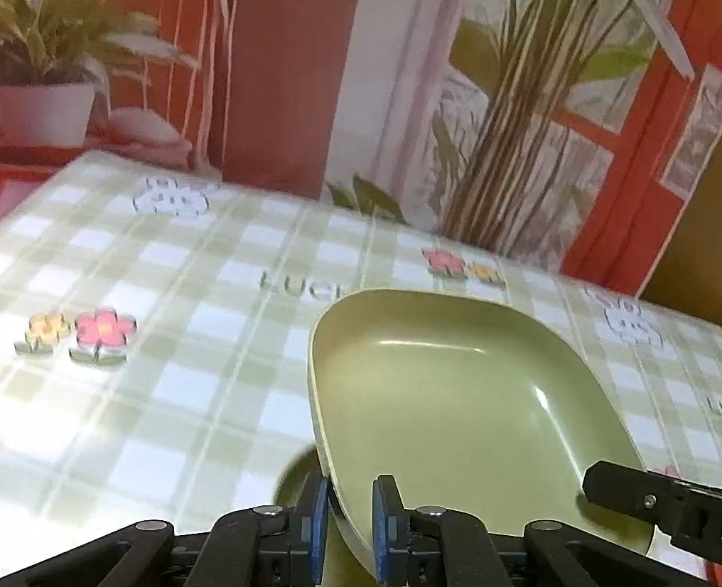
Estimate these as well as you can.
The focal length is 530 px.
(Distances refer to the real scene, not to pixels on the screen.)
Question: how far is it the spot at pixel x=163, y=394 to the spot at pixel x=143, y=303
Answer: 3.2 inches

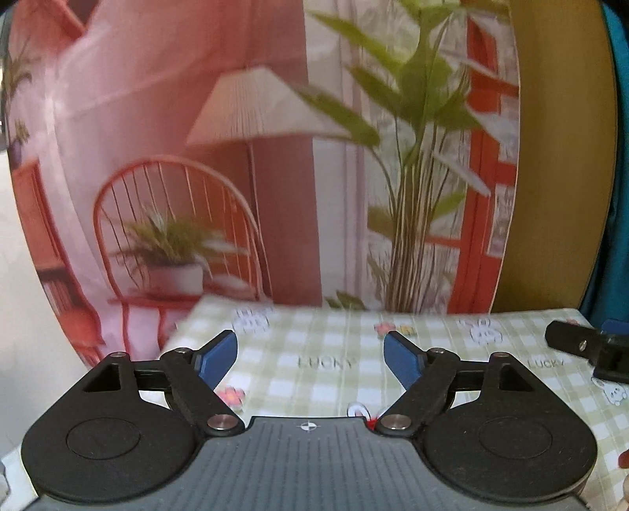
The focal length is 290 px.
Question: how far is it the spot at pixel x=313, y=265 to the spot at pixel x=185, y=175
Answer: 11.4 inches

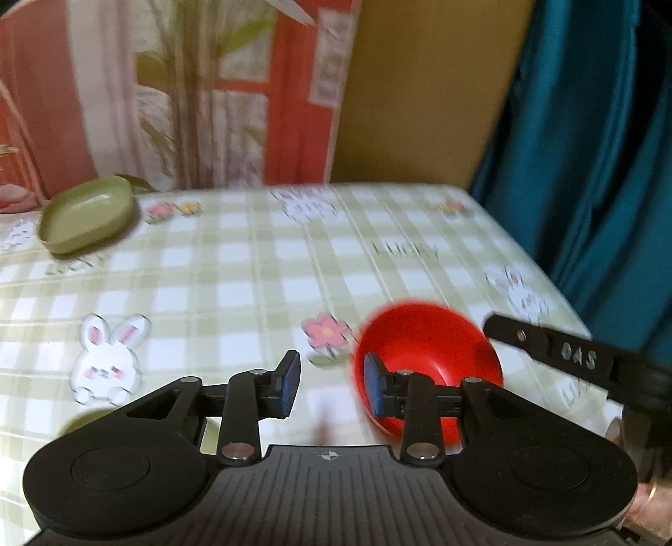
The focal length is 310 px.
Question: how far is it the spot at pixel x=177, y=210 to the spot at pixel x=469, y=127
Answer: 19.7 inches

